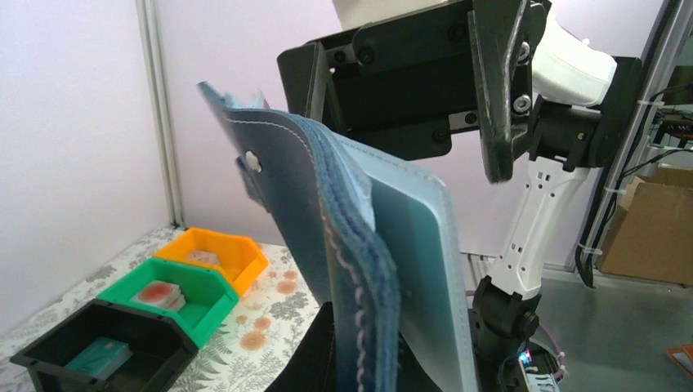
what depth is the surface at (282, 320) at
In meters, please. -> around 0.633 m
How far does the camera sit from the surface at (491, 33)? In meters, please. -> around 0.119 m
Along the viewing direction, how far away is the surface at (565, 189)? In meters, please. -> around 0.434 m
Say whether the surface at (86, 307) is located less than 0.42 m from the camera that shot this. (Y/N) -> N
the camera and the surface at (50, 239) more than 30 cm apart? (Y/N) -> Y
